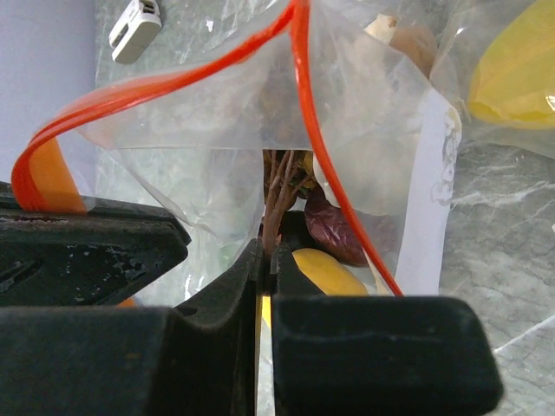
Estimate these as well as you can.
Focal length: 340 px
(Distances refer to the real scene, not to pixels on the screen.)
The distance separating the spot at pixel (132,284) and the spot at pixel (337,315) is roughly 8.2cm.
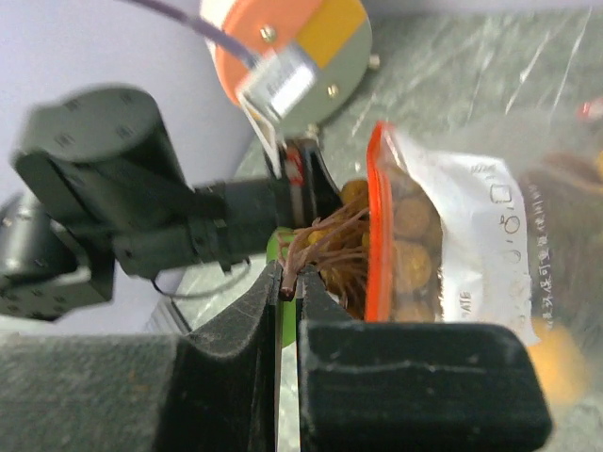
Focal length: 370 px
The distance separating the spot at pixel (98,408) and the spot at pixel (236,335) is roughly 4.6cm.
